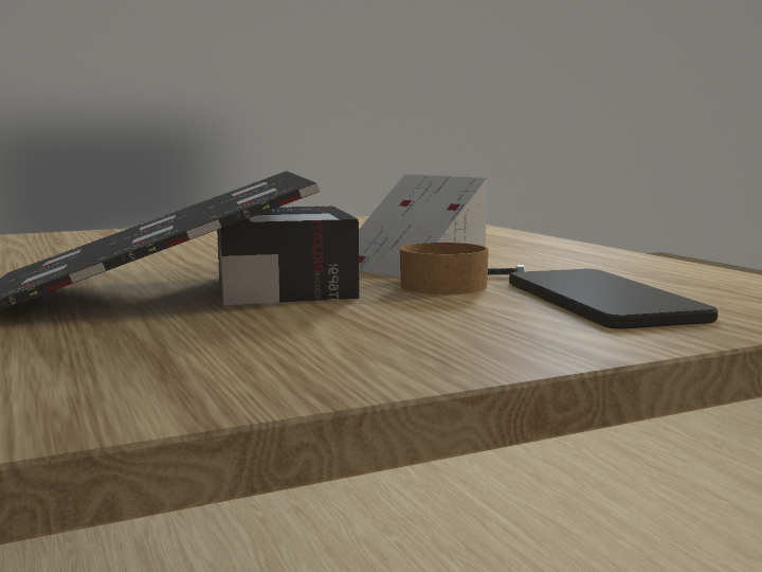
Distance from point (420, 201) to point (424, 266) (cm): 14.9
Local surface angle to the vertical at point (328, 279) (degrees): 0
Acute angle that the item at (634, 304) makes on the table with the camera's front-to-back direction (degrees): 14
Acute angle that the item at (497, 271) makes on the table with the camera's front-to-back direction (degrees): 90
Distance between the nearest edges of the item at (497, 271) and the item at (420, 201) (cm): 3.7
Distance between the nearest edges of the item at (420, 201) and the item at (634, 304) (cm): 6.8
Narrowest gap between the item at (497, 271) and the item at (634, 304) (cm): 1.3
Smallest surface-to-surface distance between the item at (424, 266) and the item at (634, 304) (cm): 1.8
